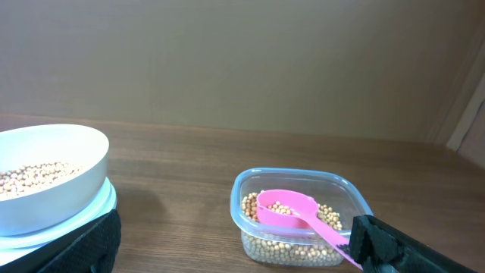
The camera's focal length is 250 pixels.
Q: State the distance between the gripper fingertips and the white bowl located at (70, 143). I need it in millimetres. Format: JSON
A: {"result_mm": 360}
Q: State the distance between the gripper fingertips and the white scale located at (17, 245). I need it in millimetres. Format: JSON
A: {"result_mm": 266}
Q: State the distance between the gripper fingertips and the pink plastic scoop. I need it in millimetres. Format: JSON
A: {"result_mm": 184}
